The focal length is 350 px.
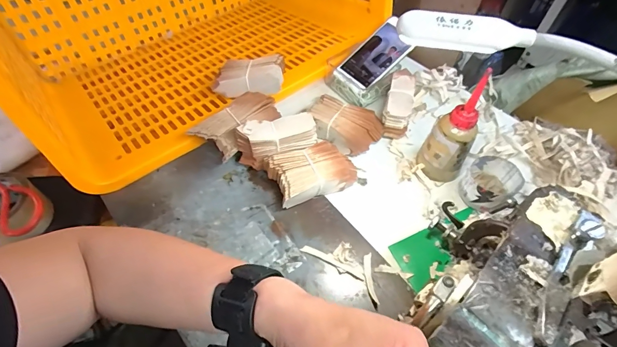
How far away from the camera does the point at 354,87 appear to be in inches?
23.54

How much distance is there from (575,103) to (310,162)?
1.00 m

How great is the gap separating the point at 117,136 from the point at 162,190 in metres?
0.14

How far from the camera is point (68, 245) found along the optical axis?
0.29m

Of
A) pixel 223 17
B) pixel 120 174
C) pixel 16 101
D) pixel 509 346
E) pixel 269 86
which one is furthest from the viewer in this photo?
pixel 223 17

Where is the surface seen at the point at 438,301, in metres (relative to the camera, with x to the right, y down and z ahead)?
(0.118, 0.116, 0.319)

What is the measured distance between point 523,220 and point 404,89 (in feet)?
0.97

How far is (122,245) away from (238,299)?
12.6cm

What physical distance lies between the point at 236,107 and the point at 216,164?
3.68 inches

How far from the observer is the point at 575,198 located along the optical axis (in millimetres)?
362

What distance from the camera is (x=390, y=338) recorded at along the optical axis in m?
0.20

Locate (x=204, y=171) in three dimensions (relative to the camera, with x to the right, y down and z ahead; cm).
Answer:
(-16.0, -0.3, 53.6)

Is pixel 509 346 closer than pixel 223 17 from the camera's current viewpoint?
Yes

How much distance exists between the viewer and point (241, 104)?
1.710ft

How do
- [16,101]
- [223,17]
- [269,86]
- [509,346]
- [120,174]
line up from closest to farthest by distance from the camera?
[509,346]
[16,101]
[120,174]
[269,86]
[223,17]

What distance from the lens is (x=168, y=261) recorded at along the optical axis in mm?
279

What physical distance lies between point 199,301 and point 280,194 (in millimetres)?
262

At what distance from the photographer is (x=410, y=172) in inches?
21.07

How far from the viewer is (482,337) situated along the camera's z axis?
0.29 m

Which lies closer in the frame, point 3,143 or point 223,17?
point 3,143

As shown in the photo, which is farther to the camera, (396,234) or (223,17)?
(223,17)

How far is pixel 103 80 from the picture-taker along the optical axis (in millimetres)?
696

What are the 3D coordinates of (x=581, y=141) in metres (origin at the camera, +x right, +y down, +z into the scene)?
(0.429, -0.050, 0.551)
